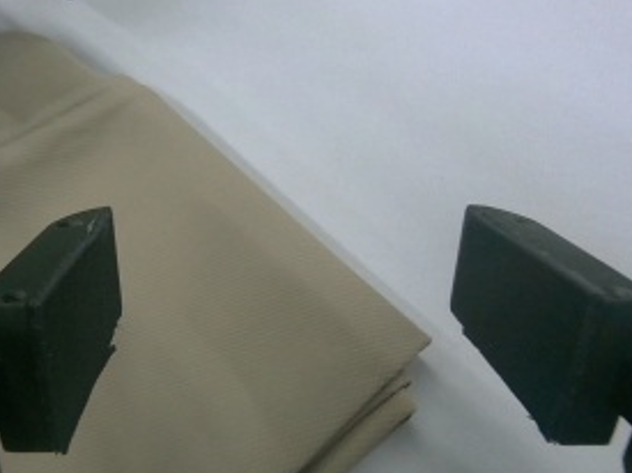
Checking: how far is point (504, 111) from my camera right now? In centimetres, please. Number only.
17.1
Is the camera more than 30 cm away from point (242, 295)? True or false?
false
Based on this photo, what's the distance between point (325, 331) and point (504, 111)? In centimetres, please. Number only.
9.5
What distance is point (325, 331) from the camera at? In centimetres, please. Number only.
13.3
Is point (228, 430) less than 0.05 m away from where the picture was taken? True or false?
false
